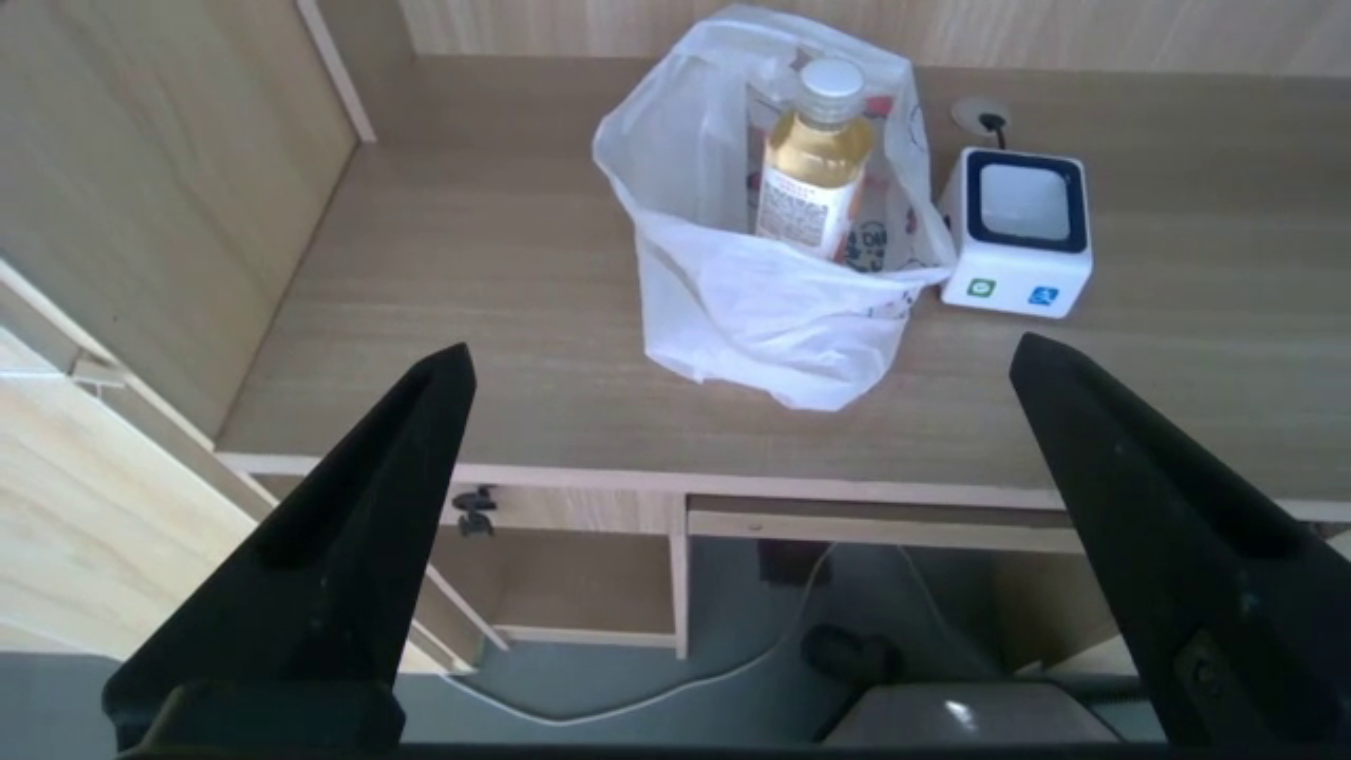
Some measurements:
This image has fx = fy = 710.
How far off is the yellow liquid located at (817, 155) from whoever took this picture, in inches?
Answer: I'd estimate 16.2 in.
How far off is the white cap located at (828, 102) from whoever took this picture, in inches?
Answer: I'd estimate 15.3 in.
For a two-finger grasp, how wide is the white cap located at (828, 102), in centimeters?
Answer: 3.4 cm wide.
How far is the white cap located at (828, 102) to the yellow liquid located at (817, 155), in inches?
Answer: 1.2 in
